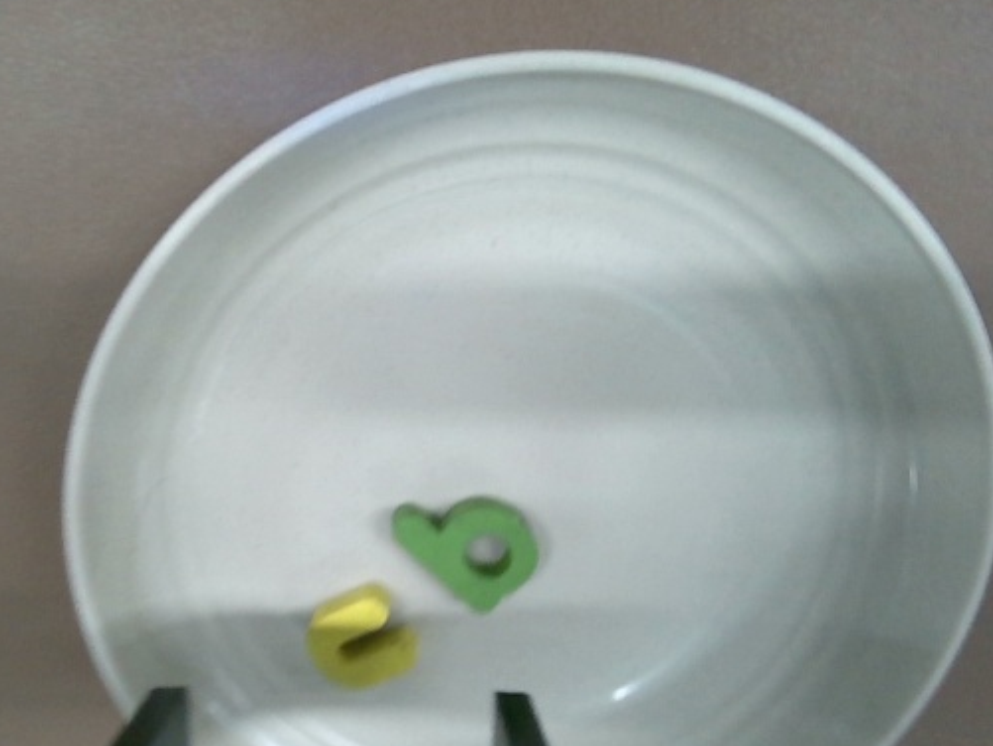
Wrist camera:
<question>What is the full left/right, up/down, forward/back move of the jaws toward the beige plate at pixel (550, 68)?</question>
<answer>Right: 1.5 inches, up: 5.1 inches, back: 0.6 inches.</answer>
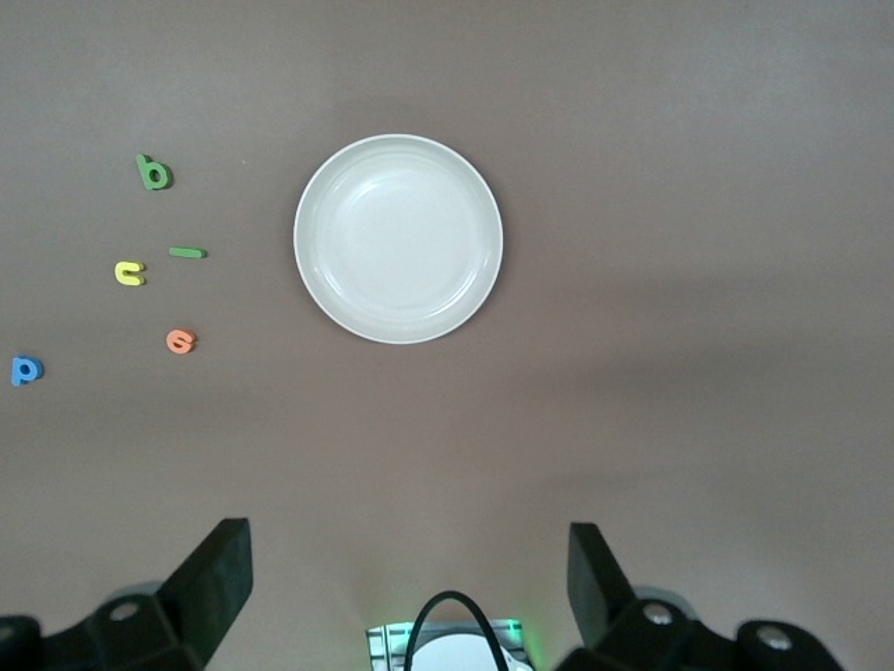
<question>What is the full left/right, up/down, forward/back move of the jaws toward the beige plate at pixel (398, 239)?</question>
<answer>Left: 1.4 inches, up: 4.4 inches, forward: 15.2 inches.</answer>
